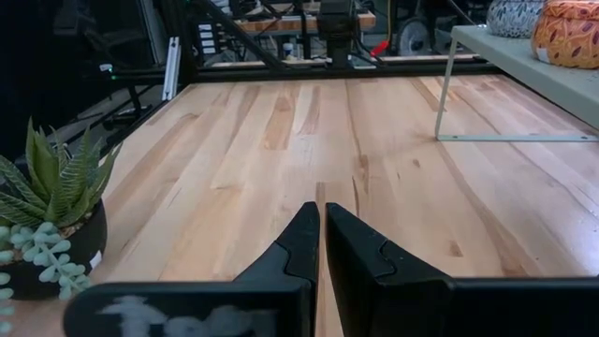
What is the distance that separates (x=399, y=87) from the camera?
636 millimetres

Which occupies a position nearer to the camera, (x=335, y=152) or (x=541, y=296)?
(x=541, y=296)

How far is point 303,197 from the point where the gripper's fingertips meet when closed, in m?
0.239

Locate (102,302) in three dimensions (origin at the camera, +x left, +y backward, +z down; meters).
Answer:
(0.021, -0.033, 0.015)

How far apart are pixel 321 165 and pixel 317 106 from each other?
0.686 feet

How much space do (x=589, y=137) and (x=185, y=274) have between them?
0.548 m

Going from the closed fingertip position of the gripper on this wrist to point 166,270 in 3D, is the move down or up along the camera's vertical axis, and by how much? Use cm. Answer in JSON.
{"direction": "down", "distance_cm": 7.3}

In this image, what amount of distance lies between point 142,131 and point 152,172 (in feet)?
0.506

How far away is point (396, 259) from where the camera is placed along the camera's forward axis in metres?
0.067

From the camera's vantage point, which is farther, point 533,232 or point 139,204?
point 139,204

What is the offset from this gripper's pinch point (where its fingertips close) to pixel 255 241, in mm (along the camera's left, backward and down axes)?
(53, -187, 52)

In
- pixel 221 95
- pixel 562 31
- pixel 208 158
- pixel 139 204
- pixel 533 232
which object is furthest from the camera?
pixel 221 95

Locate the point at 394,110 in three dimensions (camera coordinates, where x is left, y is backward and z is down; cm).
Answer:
(-17.1, -54.0, -10.2)

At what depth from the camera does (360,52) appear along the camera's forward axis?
727 mm

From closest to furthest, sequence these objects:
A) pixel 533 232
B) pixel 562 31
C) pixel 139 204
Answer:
pixel 562 31, pixel 533 232, pixel 139 204

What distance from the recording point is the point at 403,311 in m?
0.050

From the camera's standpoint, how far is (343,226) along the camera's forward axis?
86mm

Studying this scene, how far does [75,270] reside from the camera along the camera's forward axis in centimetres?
22.7

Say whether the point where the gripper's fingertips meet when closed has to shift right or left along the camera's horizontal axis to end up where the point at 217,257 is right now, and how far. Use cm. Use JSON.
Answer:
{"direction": "left", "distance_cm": 8.5}

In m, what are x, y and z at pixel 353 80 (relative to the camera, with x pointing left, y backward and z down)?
(-0.125, -0.690, -0.198)

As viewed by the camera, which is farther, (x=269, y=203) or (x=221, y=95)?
(x=221, y=95)

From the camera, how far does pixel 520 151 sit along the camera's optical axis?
403 mm

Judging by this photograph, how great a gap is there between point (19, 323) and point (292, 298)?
0.312 meters

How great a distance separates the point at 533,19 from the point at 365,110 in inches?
11.39

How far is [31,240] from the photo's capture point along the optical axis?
0.212 m

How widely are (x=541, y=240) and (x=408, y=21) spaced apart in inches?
121.99

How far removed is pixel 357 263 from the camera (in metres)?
0.070
